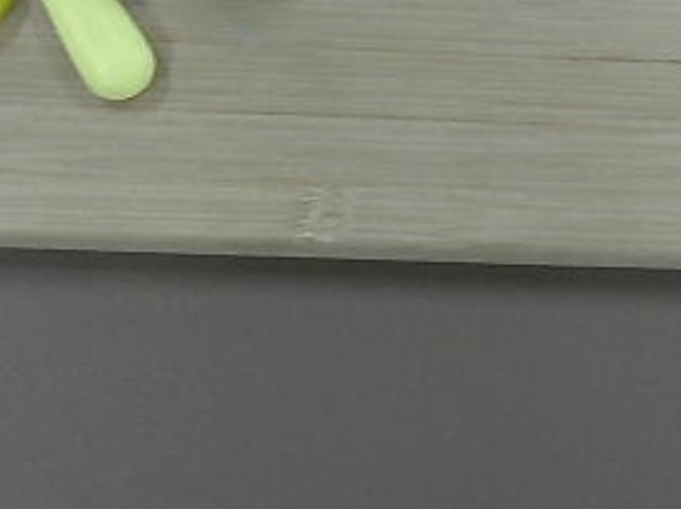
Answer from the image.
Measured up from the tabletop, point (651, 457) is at 0.0 centimetres.
